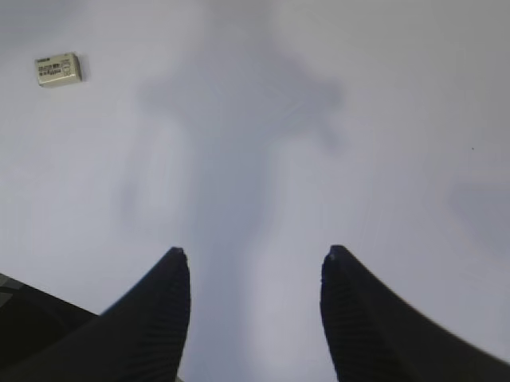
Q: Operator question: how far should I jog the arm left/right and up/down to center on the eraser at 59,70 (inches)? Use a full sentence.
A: To aim the arm at the eraser at 59,70, jog it 6.1 in to the left and 0.7 in up.
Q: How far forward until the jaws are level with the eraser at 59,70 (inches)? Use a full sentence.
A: The axial distance from the jaws to the eraser at 59,70 is 9.4 in.
